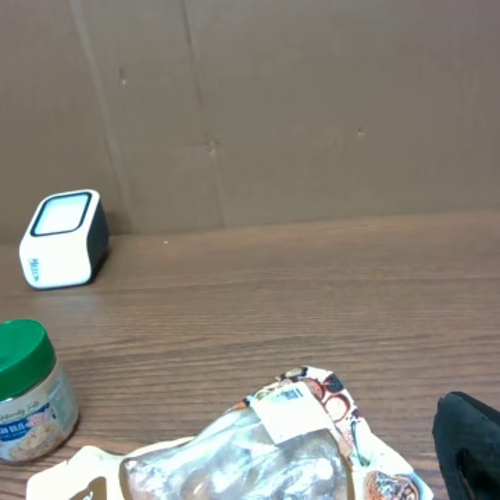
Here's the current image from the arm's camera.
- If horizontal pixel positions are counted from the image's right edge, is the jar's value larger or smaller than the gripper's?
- Larger
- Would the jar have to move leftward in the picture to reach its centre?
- No
